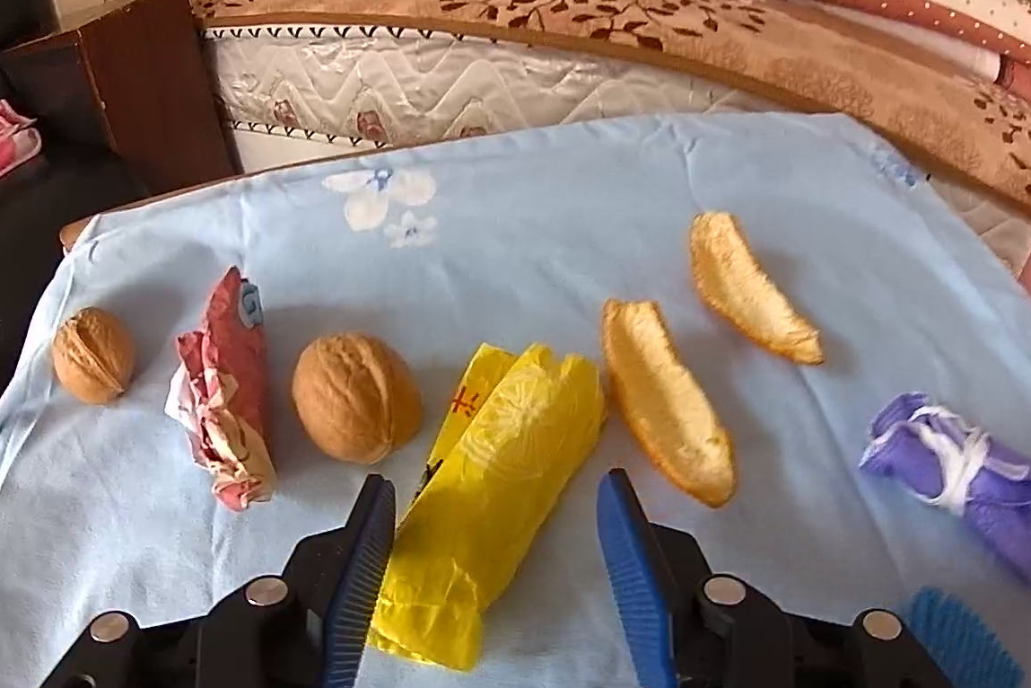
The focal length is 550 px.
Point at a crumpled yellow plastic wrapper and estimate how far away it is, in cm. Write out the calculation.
Location: (493, 480)
Endpoints: (423, 477), (541, 530)
Size in the image = √((541 - 423)² + (530 - 477)²) = 129 px
Real size ≈ 3.3 cm
Depth = focal length × real size / size in the image = 550 × 3.3 / 129 = 14.1 cm
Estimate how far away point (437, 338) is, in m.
0.188
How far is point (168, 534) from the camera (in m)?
0.135
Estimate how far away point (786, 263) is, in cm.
21.6
